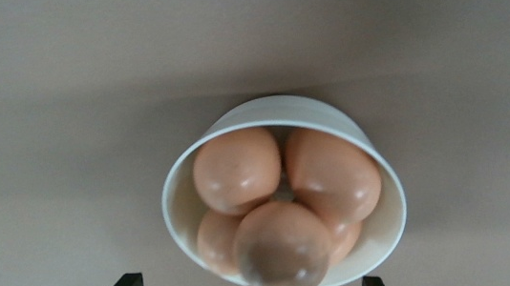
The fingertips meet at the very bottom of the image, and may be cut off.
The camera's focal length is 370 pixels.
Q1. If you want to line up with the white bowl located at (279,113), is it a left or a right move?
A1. Confirmed: right.

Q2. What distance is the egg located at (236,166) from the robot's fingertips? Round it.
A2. The fingertips are 5 centimeters from the egg located at (236,166).

